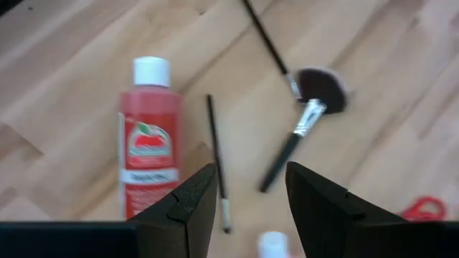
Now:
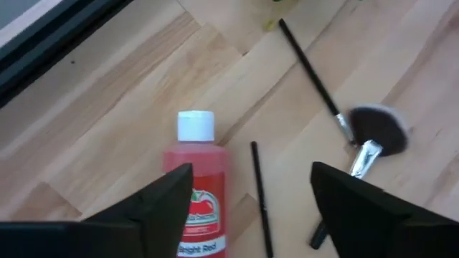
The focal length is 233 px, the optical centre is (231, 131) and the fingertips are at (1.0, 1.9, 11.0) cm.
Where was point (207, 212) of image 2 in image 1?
[160, 145]
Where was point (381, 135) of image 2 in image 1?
[325, 95]
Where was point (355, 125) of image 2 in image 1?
[302, 85]
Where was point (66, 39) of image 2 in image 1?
out of view
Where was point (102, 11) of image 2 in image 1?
out of view
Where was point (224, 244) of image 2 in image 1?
[177, 177]
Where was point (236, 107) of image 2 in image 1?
[193, 62]
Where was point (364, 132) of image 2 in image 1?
[310, 92]
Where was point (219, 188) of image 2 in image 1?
[170, 125]
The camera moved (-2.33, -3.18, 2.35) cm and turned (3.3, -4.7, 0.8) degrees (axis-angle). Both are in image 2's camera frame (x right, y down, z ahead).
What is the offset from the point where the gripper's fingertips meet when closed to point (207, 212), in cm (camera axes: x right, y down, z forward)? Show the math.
Same point in image 1: (160, 145)
Lens distortion: small
Without the rotation = (160, 145) rotated by (-3.3, 4.7, -0.8) degrees = (180, 159)
Parallax in y = 159 − 212 = -53 px
Pixels from centre = 159 − 131 = 28 px
Depth = (focal length × move down − pixels from centre × move ahead) ÷ parallax = (233 × (-3.18) − 28 × 2.35) ÷ (-53) = (-740.94 − 65.8) ÷ (-53) = -806.74 ÷ (-53) = 15.2 cm
Right of the camera = (x − centre x) × depth ÷ focal length = (207 − 231) × 15.2 ÷ 233 = -1.6 cm
Down from the camera = (y − centre y) × depth ÷ focal length = (212 − 131) × 15.2 ÷ 233 = 5.3 cm
From the fingertips = (right, down, depth) − fingertips = (-1.6, 5.3, 15.2) − (1.0, 1.9, 11.0) = (-2.6, 3.4, 4.2) cm
Between the fingers? no
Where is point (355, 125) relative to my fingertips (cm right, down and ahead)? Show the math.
Same point in image 1: (302, 85)
Lens distortion: small
Without the rotation = (302, 85) rotated by (-3.3, 4.7, -0.8) degrees = (322, 97)
Parallax in x = 322 − 355 = -33 px
Pixels from centre = 322 − 231 = 91 px
Depth = (focal length × move right − pixels from centre × move ahead) ÷ parallax = (233 × (-2.33) − 91 × 2.35) ÷ (-33) = (-542.89 − 213.85) ÷ (-33) = -756.74 ÷ (-33) = 22.9 cm
Right of the camera = (x − centre x) × depth ÷ focal length = (355 − 231) × 22.9 ÷ 233 = 12.2 cm
Down from the camera = (y − centre y) × depth ÷ focal length = (125 − 131) × 22.9 ÷ 233 = -0.6 cm
From the fingertips = (right, down, depth) − fingertips = (12.2, -0.6, 22.9) − (1.0, 1.9, 11.0) = (11.2, -2.5, 11.9) cm
Between the fingers? no
